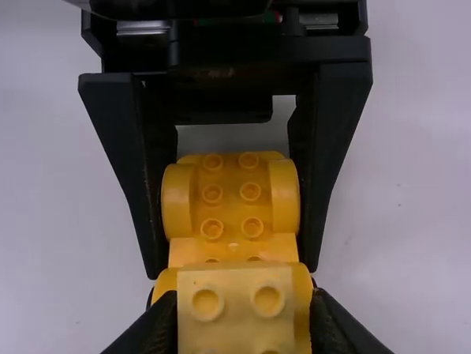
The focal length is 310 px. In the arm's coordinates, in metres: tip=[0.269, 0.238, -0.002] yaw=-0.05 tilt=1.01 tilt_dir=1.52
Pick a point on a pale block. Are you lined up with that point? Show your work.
Pale block: pixel (236, 323)
Going straight down, the gripper lands at: (246, 306)
Offset right in the image ≈ -0.003 m
Offset up in the image ≈ -0.006 m
Image right, in the arm's axes = (cos(yaw), sin(yaw)) = (cos(-0.05), sin(-0.05)) = (0.999, -0.050)
Image up, in the arm's axes = (-sin(yaw), cos(yaw)) = (0.050, 0.999)
Move = offset right × image right + offset up × image up = -0.003 × (0.999, -0.050) + (-0.006) × (0.050, 0.999) = (-0.003, -0.006) m
Target = tip + move = (0.269, 0.238) + (-0.003, -0.006) = (0.266, 0.232) m
Length of the move = √((-0.003)² + (-0.006)²) = 0.007 m
Lined up (within 0.02 m)? 0.007 < 0.02, so yes
